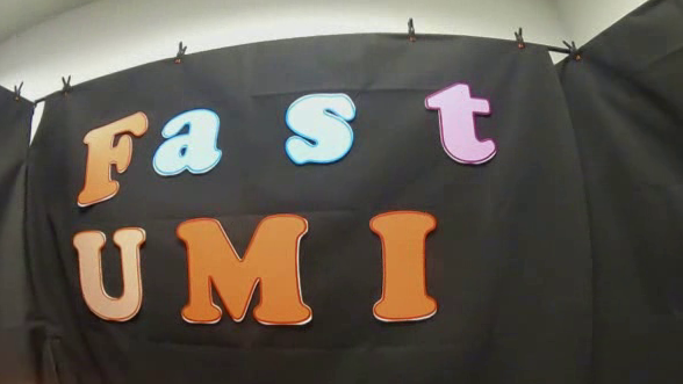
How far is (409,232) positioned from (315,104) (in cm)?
50.6

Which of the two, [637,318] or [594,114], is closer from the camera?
[637,318]

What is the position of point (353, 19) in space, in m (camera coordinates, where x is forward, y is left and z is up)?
(1.350, -0.027, 0.806)

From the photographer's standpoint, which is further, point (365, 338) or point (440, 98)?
point (440, 98)

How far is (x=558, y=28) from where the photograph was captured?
1520mm

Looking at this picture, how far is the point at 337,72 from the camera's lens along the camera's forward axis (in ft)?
3.682

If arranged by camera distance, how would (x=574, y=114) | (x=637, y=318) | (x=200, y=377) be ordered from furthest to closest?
(x=574, y=114)
(x=200, y=377)
(x=637, y=318)

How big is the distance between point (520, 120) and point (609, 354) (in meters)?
0.839

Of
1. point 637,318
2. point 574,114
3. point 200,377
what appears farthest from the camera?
point 574,114

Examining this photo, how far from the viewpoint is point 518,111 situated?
1048mm

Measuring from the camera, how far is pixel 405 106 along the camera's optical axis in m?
1.071

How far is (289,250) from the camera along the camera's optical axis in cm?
95.6

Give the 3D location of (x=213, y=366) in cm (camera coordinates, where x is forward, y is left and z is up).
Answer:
(88.1, 37.0, -52.7)

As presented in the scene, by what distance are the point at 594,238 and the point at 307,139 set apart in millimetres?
882

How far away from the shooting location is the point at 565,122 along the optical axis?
1017 mm

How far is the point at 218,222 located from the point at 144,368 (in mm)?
566

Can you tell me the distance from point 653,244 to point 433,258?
2.012ft

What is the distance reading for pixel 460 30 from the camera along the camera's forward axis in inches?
52.79

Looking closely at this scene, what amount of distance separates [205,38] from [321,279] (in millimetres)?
1155

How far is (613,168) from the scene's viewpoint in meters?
0.875

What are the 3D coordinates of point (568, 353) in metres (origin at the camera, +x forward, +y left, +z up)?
(0.806, -0.632, -0.492)

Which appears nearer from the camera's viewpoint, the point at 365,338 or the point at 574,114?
the point at 365,338

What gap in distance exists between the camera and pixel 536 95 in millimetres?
1059
